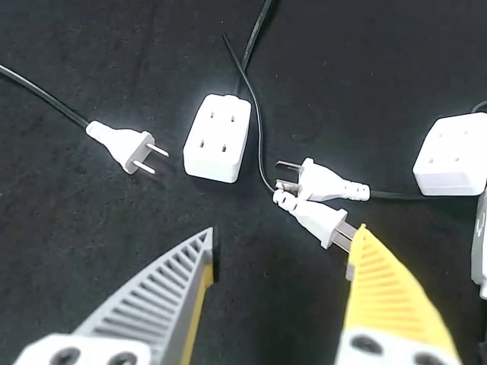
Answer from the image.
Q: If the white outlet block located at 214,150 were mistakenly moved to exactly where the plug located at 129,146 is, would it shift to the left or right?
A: Left
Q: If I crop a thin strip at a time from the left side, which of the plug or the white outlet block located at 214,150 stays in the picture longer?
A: The white outlet block
